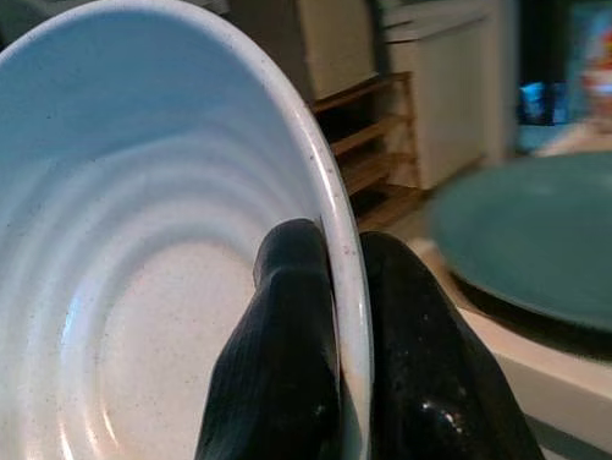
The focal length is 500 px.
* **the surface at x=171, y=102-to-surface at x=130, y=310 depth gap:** 21 mm
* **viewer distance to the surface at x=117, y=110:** 134 mm
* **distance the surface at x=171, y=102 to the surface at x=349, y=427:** 93 mm
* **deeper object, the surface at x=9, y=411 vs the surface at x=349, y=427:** The surface at x=9, y=411
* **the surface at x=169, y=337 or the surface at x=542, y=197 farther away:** The surface at x=542, y=197
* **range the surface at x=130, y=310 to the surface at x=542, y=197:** 311 mm
